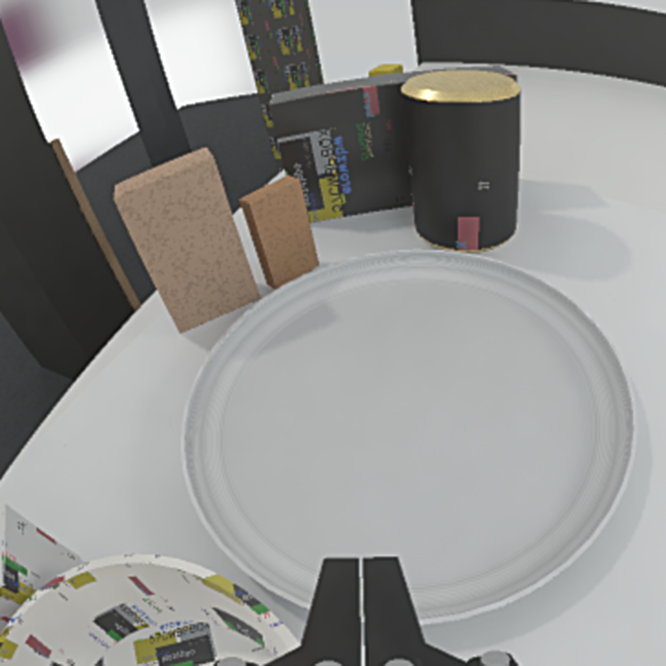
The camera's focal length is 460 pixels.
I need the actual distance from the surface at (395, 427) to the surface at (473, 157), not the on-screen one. 16.0 cm
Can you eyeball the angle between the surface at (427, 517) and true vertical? 90°
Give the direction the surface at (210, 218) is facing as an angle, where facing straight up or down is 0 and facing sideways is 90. 90°
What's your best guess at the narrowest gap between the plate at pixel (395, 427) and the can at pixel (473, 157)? 2.0 cm
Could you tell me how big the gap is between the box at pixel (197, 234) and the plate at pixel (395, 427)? 2.2 cm
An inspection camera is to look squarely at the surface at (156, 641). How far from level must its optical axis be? 90°
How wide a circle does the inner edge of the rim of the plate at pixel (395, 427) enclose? 21.0 cm
